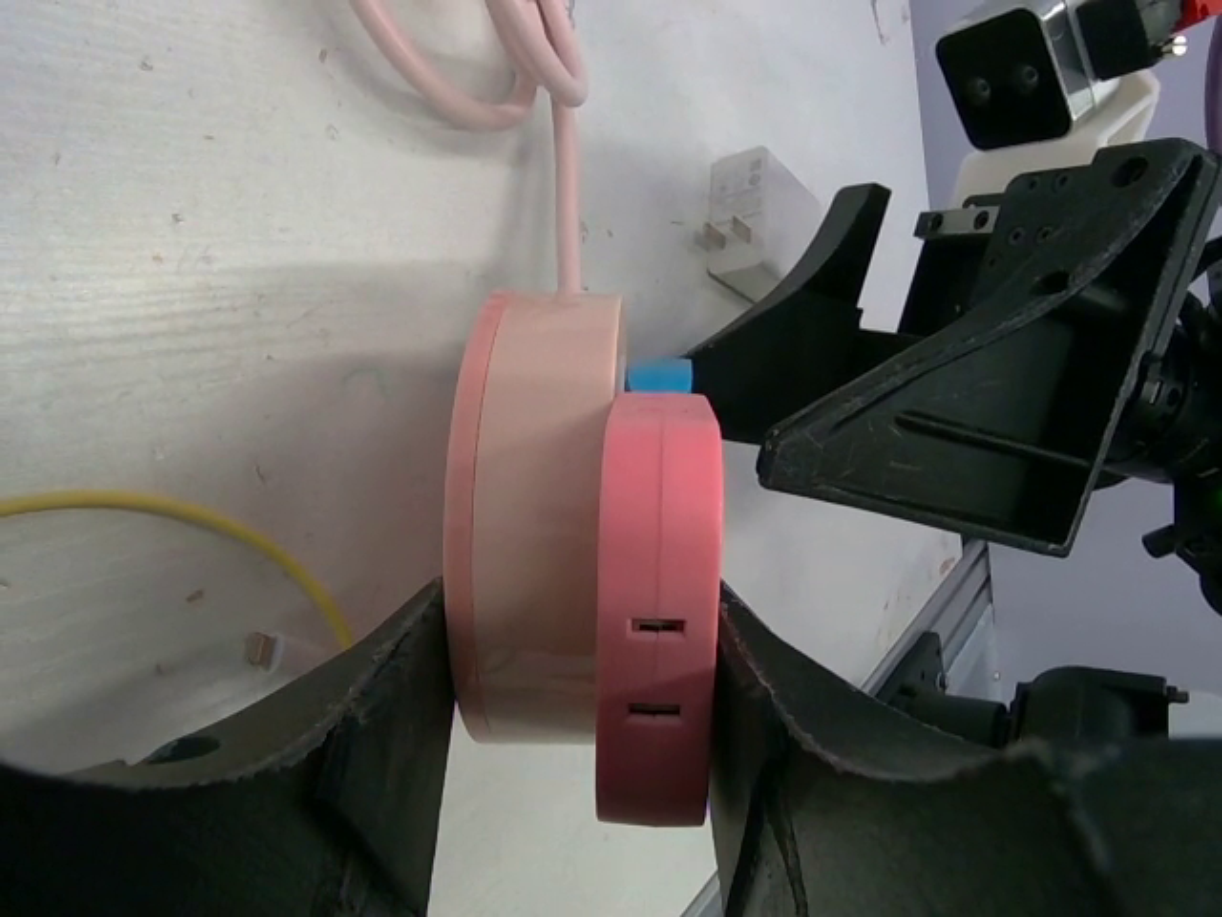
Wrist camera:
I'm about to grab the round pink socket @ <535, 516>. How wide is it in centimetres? 4.5 cm
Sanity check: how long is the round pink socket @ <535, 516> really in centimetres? 8.4 cm
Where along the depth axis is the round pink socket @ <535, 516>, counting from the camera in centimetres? 12.1 cm
